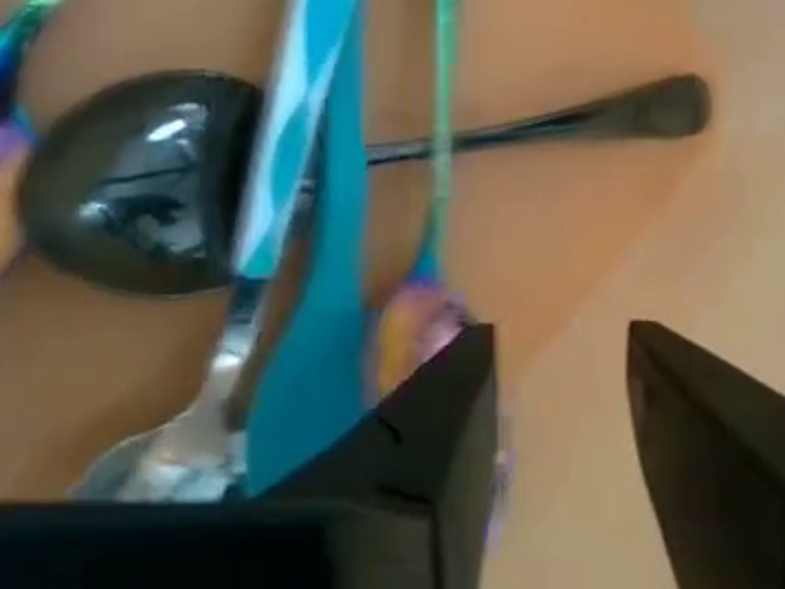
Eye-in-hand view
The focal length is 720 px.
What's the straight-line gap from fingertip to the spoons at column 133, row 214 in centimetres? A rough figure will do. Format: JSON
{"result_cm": 7}
